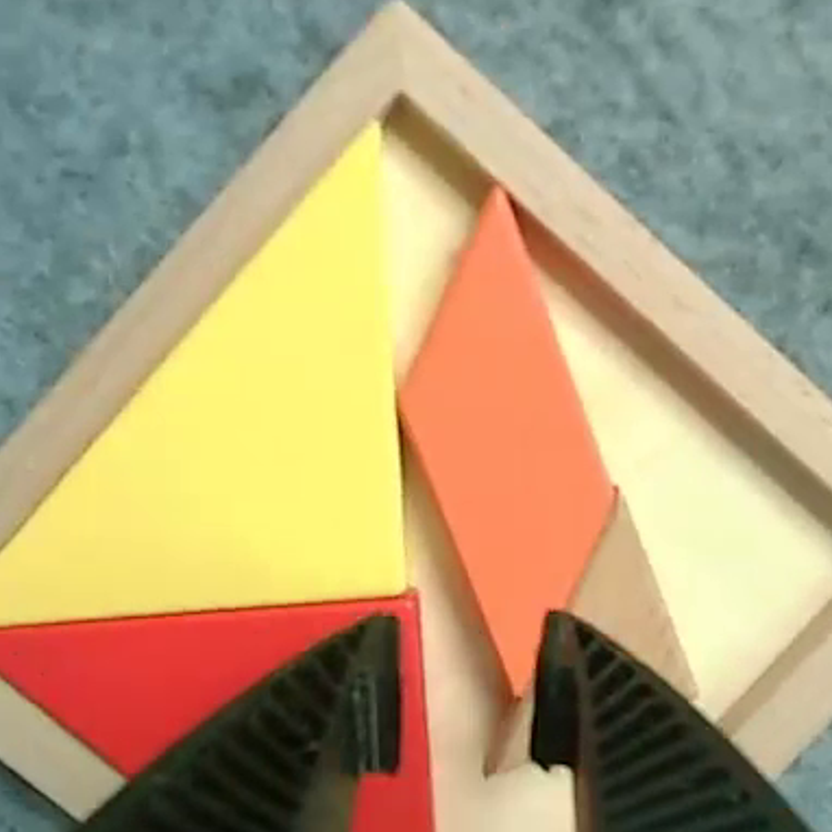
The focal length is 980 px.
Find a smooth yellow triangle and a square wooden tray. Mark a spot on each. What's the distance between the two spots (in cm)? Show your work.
Smooth yellow triangle: pixel (242, 482), depth ≈ 14.4 cm
Square wooden tray: pixel (804, 556), depth ≈ 15.5 cm
Offset in the image plane ≈ 8.7 cm
Depth offset = 15.5 - 14.4 = 1.1 cm
Straight-line distance = sqrt(offset in the image plane^2 + depth offset^2) = sqrt(8.7^2 + 1.1^2) = 8.8 cm
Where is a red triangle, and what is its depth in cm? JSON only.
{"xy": [127, 687], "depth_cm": 14.5}
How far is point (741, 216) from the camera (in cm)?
15.2
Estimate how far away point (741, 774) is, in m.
0.095
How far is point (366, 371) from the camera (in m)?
0.143
